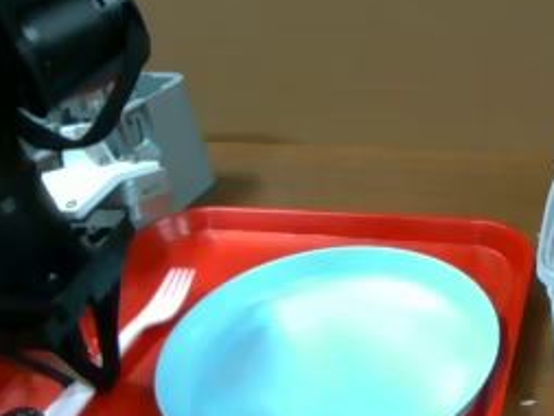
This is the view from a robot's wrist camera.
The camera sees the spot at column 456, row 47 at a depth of 23.1 inches.
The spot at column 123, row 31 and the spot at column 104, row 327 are 6.4 inches apart.
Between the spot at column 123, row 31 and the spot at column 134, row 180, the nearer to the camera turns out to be the spot at column 123, row 31.
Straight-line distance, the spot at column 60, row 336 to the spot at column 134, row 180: 3.8 inches.
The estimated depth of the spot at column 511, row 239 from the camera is 17.9 inches.
